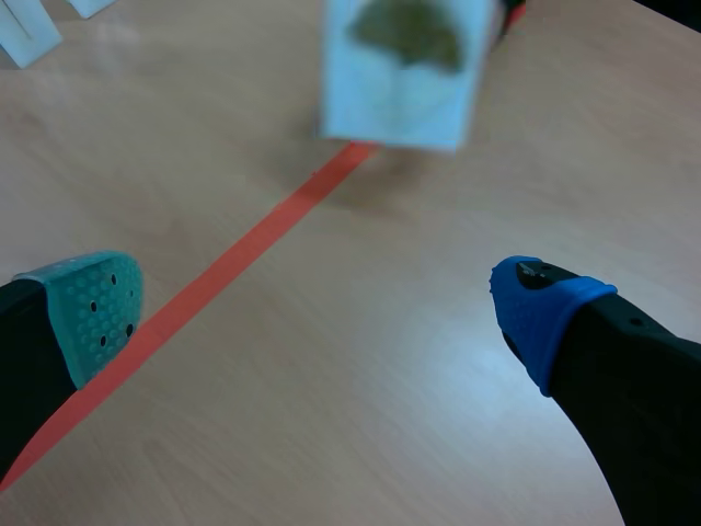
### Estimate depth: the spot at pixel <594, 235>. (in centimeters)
33.2 centimeters

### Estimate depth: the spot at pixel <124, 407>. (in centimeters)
26.2 centimeters

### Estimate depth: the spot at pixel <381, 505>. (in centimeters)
24.6 centimeters

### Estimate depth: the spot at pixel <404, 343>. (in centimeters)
28.8 centimeters

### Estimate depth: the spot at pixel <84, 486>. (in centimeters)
24.3 centimeters

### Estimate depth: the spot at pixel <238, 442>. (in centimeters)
25.6 centimeters

